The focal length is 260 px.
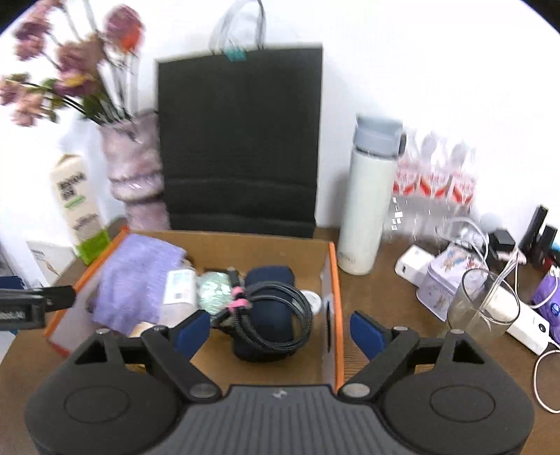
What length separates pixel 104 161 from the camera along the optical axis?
0.503 meters

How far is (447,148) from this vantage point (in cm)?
37.0

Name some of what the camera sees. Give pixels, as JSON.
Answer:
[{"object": "coiled cable", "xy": [277, 314]}]

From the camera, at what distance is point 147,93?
0.384 metres

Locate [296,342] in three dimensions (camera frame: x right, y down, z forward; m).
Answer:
(0.016, 0.093, 0.260)

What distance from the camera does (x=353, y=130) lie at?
0.403 meters

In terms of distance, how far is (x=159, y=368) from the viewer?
0.066m

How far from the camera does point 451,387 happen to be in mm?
49

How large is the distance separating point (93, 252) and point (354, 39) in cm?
59.8

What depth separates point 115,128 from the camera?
1.067 feet

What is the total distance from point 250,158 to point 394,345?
0.331 metres

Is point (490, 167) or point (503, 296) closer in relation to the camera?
point (503, 296)

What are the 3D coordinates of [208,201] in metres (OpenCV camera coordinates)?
(-0.117, -0.082, 0.405)

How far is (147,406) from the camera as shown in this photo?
46 millimetres

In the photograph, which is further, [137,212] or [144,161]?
[137,212]

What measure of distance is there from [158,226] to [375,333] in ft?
1.528

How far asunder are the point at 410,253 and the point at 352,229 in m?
0.126

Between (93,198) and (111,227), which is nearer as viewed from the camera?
(93,198)
